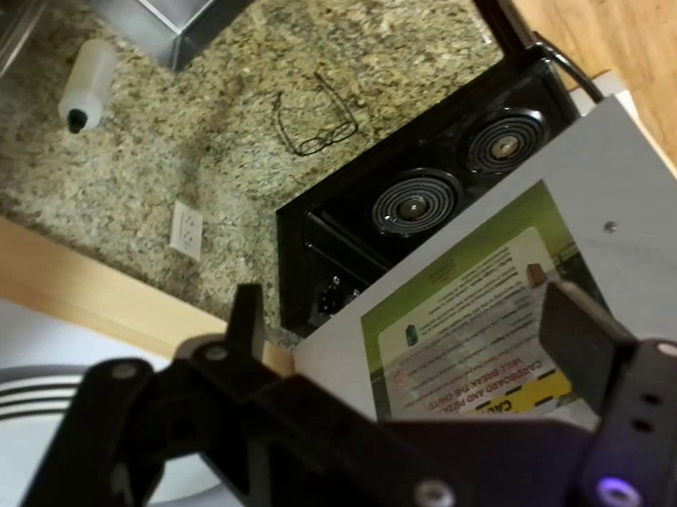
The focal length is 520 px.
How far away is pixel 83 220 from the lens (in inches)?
31.34

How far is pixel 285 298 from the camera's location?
3.609 feet

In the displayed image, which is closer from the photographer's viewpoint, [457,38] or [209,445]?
[209,445]

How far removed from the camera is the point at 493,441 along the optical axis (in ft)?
0.305

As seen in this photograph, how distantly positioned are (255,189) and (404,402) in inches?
32.88

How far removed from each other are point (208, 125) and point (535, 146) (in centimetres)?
68.0

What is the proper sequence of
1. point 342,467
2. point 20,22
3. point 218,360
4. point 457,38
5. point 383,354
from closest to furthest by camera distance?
point 342,467, point 218,360, point 383,354, point 20,22, point 457,38

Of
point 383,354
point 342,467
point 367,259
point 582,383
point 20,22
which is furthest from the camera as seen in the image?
point 367,259

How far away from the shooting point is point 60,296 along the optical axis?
37.4cm

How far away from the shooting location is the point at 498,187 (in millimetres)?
433

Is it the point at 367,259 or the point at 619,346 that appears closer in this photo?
the point at 619,346

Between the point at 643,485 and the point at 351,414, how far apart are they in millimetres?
43

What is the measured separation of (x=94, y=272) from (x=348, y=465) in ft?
1.264

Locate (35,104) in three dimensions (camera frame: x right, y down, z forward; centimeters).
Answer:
(-49.5, -24.4, 81.9)

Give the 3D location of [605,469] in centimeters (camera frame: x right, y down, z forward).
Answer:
(3.8, 3.1, 7.7)

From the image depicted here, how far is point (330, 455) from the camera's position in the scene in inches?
3.13

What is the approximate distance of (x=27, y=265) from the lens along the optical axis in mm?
364

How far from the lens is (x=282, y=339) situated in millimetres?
1051

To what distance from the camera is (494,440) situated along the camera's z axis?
0.306 feet

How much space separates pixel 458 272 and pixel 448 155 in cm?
69.9

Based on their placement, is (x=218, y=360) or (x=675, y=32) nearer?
(x=218, y=360)

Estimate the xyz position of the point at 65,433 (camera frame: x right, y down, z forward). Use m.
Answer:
(-0.047, 0.031, 0.087)

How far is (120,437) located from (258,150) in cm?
106.5
